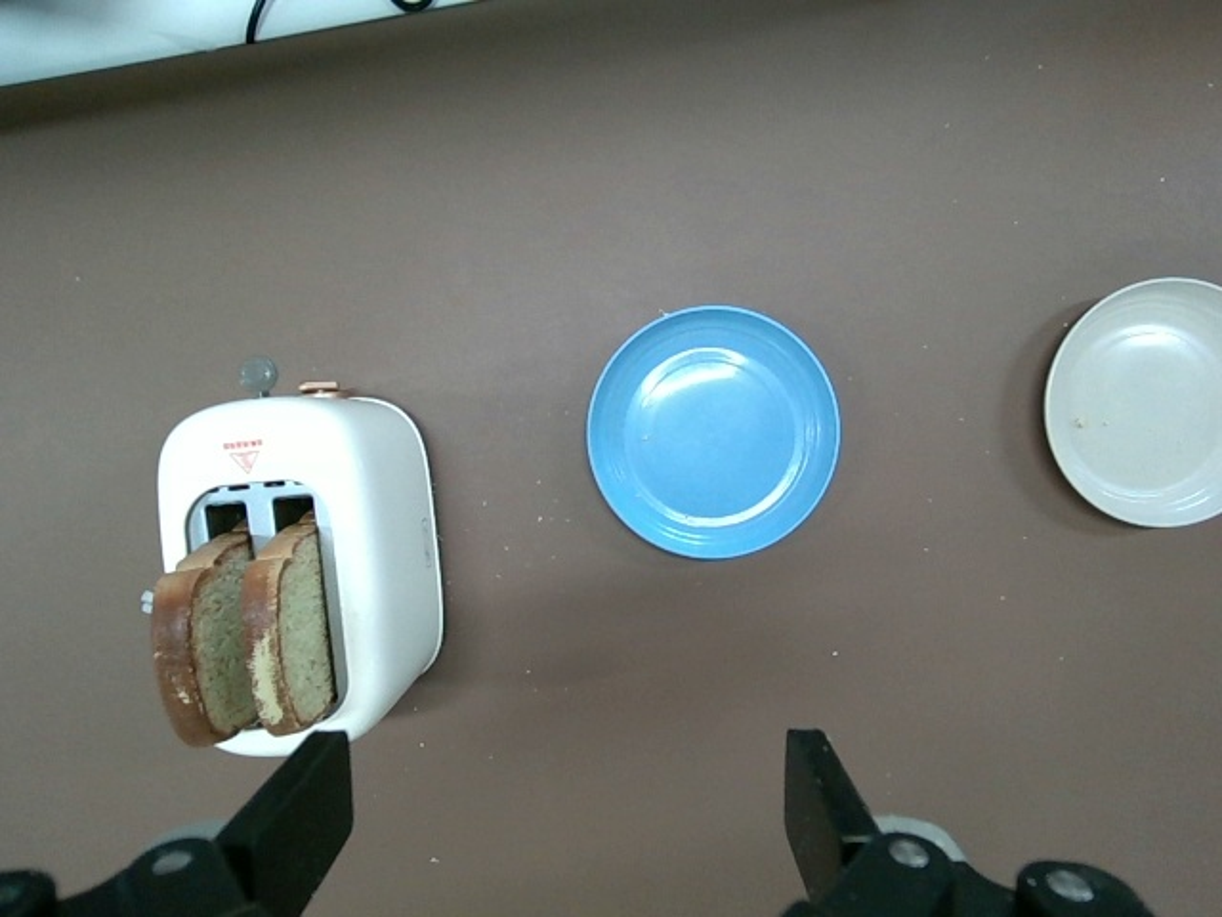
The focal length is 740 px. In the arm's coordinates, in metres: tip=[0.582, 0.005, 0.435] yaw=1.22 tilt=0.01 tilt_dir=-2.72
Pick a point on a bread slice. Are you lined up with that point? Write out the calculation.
Bread slice: at (197, 612)
Where the gripper would land: (609, 503)
Offset right in the image ≈ -0.212 m
Offset up in the image ≈ -0.028 m
Image right, in the arm's axes = (cos(yaw), sin(yaw)) = (cos(1.22), sin(1.22)) = (0.344, 0.939)
Image up, in the arm's axes = (-sin(yaw), cos(yaw)) = (-0.939, 0.344)
Move = offset right × image right + offset up × image up = -0.212 × (0.344, 0.939) + (-0.028) × (-0.939, 0.344) = (-0.047, -0.209) m
Target = tip + move = (0.582, 0.005) + (-0.047, -0.209) = (0.535, -0.204) m
Distance to move = √((-0.047)² + (-0.209)²) = 0.214 m
Lined up (within 0.02 m)? 0.214 ≥ 0.02, so no
